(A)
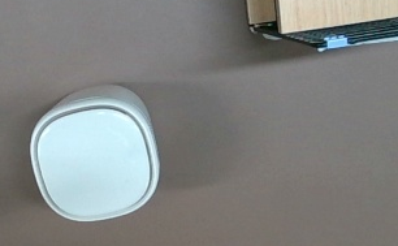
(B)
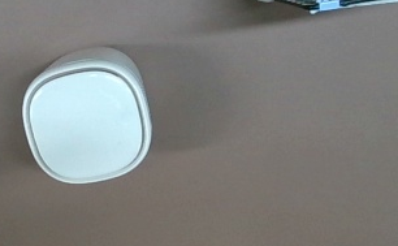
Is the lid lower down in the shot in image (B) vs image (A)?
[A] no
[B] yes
A
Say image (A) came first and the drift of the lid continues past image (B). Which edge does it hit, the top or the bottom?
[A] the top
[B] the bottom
A
